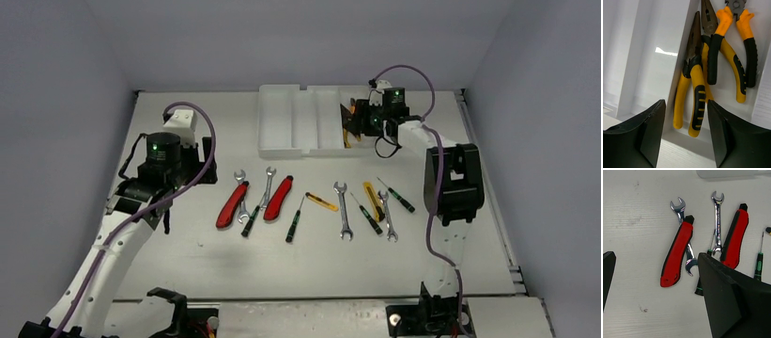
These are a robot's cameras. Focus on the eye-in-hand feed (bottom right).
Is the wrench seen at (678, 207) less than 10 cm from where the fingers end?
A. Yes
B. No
B

